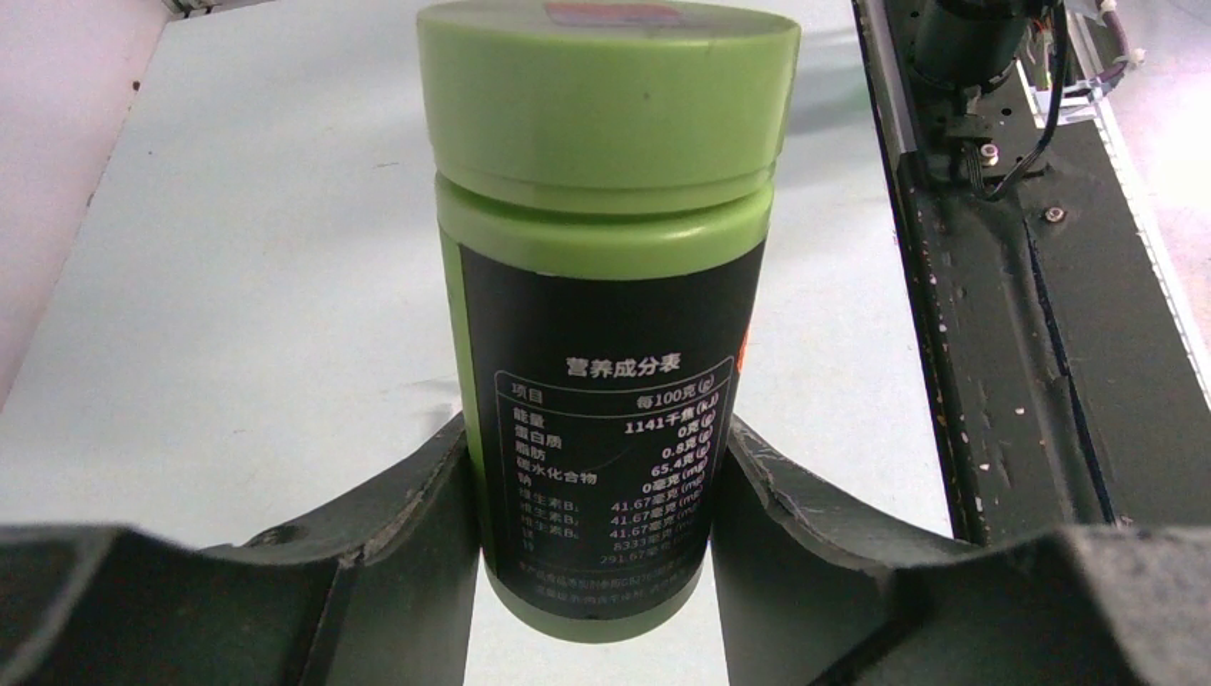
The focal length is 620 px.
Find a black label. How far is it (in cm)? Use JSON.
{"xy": [607, 358], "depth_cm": 8.2}
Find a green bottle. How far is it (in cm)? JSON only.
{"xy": [607, 103], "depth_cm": 6.4}
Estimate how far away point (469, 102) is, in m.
0.07
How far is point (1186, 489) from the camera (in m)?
0.30
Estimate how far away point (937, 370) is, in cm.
36.0
